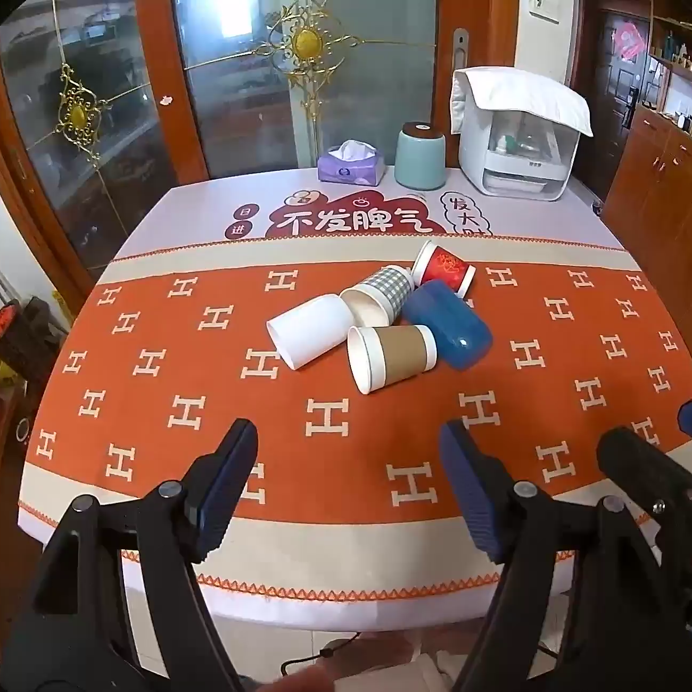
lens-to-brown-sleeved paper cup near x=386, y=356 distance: 13 inches
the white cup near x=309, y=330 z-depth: 15 inches
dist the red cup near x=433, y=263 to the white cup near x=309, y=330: 7 inches
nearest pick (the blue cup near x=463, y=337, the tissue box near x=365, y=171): The blue cup
